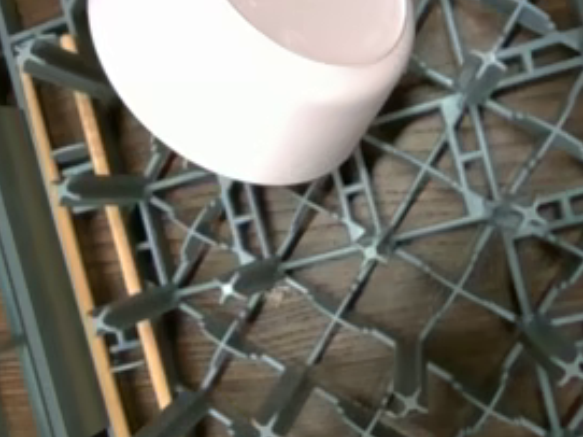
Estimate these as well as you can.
The camera is separated from pixel (125, 177) by 31 cm.
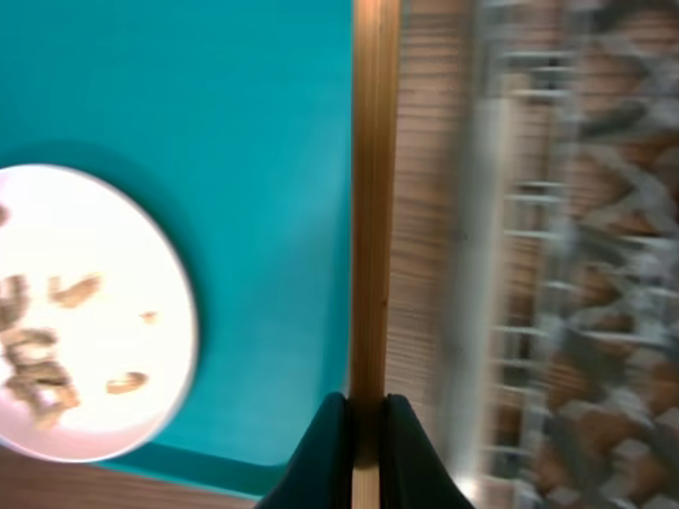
The camera is separated from pixel (492, 160) by 24 cm.
